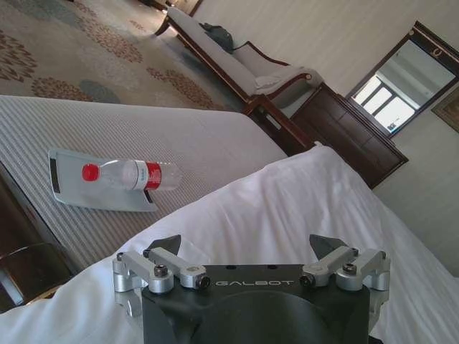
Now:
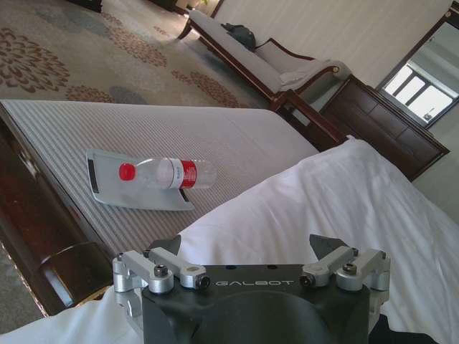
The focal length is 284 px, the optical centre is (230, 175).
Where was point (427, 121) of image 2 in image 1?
[391, 131]
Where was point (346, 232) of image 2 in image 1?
[299, 236]
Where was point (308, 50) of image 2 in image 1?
[283, 56]
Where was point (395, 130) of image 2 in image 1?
[361, 138]
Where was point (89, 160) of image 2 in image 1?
[51, 159]
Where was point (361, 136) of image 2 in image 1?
[328, 142]
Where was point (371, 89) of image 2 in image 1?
[340, 97]
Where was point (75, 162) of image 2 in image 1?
[36, 161]
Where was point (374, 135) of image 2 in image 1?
[342, 141]
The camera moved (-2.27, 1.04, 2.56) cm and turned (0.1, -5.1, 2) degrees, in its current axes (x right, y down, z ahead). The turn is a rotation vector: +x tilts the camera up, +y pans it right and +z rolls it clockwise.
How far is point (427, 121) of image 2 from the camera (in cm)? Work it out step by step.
Match in image 1: (391, 131)
Lens distortion: small
Corrected for the turn = (391, 131) rotated by (-0.1, 5.1, -2) degrees = (424, 123)
Disparity in x = 424 - 427 = -3 px, too small to triangulate
Depth ≈ 295.0 cm
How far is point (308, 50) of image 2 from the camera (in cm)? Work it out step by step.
Match in image 1: (283, 56)
Lens distortion: small
Corrected for the turn = (283, 56) rotated by (-0.1, 5.1, -2) degrees = (305, 52)
Disparity in x = 305 - 308 = -3 px, too small to triangulate
Depth ≈ 342.4 cm
